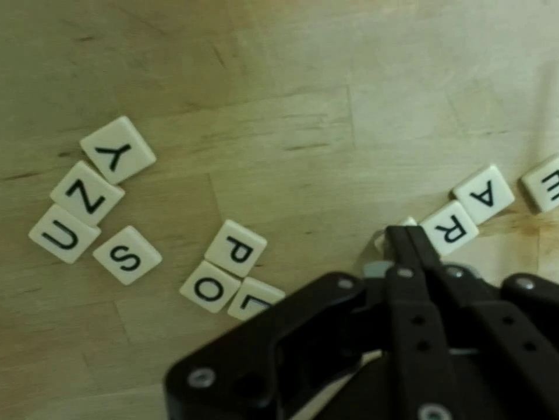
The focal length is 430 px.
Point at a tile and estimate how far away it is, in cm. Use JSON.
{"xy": [126, 254], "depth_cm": 16.6}
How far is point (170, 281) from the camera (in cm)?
17.7
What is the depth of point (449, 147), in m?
0.166
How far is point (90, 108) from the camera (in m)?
0.149
